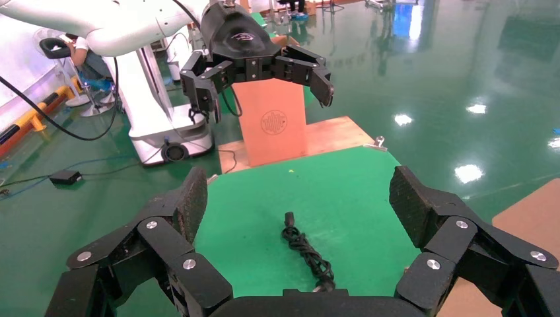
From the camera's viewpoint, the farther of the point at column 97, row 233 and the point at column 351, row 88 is the point at column 351, row 88.
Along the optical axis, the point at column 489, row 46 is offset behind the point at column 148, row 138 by 63.4 cm.
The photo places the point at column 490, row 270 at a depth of 9.2 cm.
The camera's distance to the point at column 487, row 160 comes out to 81.3 cm.
